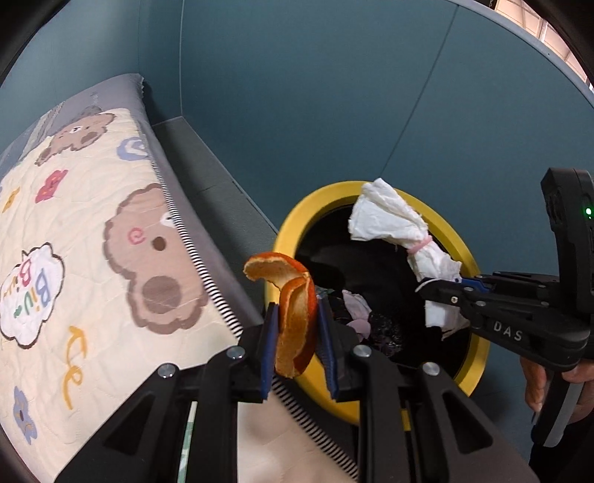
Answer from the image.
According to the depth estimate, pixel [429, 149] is 30.5 cm from the camera.
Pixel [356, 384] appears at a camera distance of 6.7 cm.
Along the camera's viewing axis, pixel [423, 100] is 26.4 cm out.
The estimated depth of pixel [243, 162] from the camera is 85.3 cm.
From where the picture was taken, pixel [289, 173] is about 65.2 cm away.
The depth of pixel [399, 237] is 17.8 cm.
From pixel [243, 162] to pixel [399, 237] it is 81.7 cm.
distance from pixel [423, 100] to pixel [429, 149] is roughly 8.6 cm
